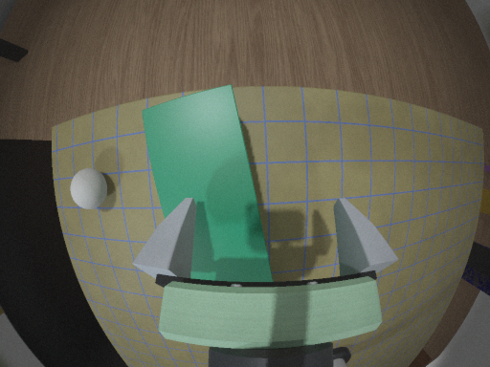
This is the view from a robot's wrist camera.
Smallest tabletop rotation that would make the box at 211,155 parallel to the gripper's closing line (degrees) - 78°
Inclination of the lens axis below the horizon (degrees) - 83°
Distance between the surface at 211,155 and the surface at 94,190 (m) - 0.17 meters
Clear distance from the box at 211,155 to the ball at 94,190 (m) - 0.11 meters
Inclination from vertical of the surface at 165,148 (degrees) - 90°
